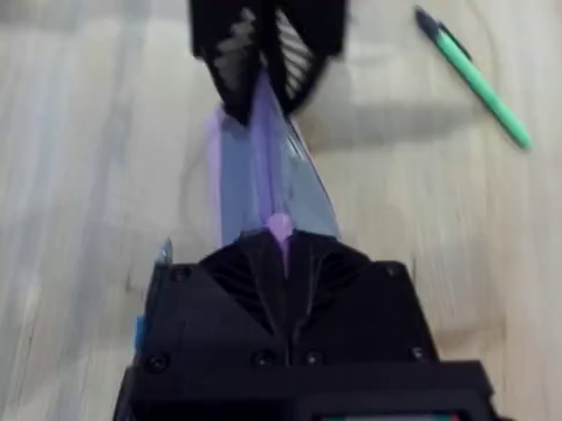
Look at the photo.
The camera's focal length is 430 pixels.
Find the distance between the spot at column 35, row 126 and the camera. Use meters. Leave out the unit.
0.347
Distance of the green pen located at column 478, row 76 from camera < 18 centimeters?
No.
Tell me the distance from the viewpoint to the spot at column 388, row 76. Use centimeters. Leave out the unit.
35.7
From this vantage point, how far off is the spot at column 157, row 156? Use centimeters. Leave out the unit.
34.1
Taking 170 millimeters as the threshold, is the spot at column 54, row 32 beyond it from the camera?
Yes.
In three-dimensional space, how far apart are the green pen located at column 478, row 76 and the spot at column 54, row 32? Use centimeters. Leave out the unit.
36.0
